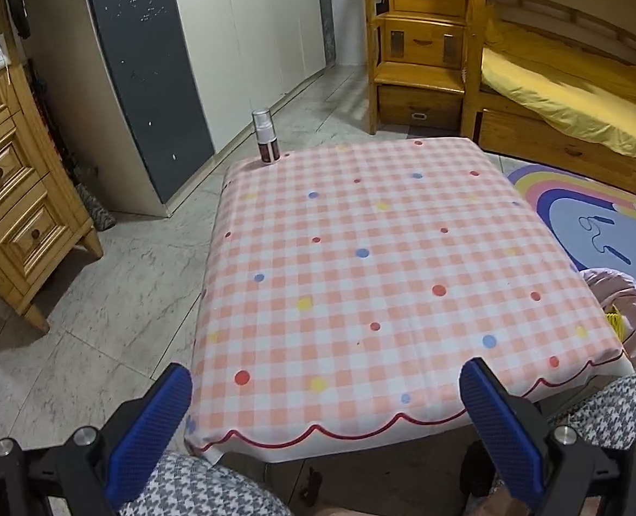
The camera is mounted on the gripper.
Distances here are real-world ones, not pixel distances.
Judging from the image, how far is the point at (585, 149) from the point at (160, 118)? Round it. I get 70 inches.
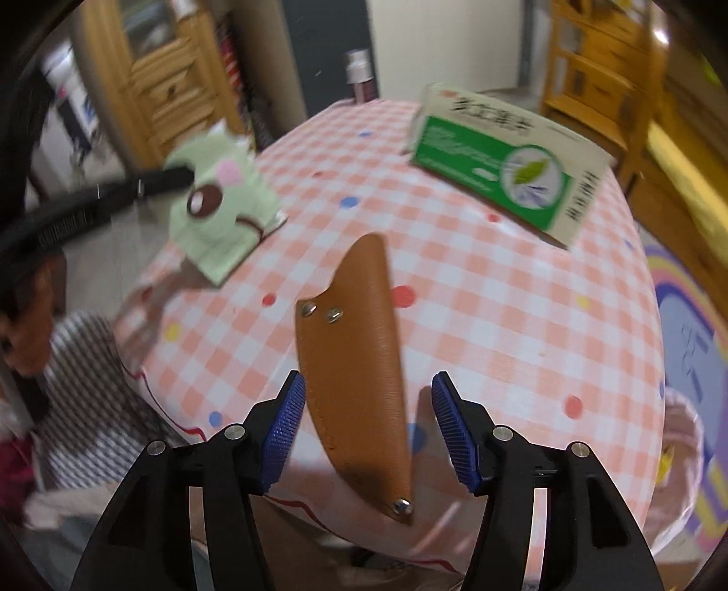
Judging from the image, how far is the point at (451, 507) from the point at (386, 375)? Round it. I get 3 inches.
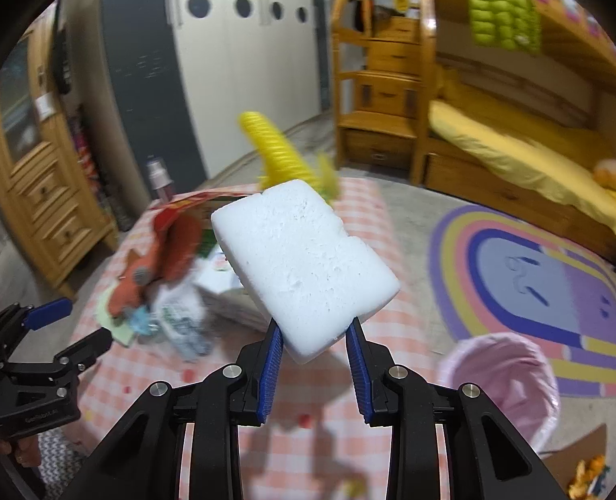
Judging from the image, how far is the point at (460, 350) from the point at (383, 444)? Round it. I get 10 inches.
